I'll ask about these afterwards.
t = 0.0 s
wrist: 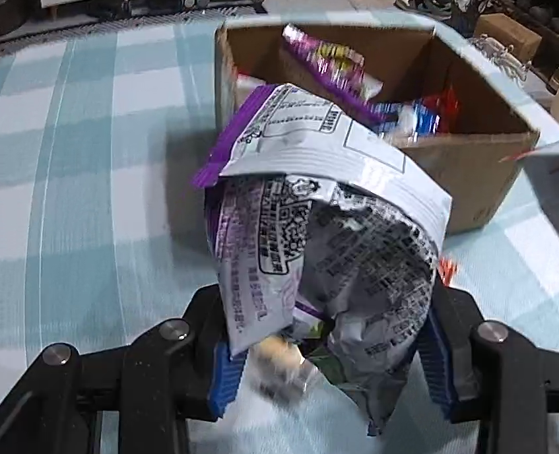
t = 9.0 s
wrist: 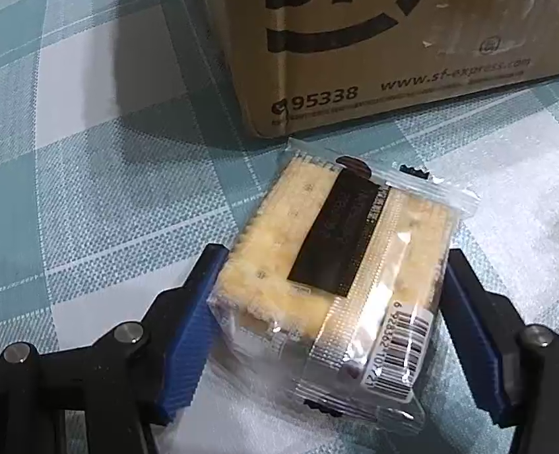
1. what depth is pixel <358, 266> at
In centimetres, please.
10.7 centimeters
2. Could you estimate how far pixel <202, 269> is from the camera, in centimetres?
11.0 centimeters
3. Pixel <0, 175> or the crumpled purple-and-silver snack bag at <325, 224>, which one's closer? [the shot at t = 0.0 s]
the crumpled purple-and-silver snack bag at <325, 224>
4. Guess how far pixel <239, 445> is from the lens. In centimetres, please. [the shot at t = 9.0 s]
11.2 centimeters
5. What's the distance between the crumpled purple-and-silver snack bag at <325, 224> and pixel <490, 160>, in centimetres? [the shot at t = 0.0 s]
20.5 centimeters
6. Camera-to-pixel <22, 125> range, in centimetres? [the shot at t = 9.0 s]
16.6 centimeters
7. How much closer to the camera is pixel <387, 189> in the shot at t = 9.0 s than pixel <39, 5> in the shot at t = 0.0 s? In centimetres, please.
123.7 centimeters
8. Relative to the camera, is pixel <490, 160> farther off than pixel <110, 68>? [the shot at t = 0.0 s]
no
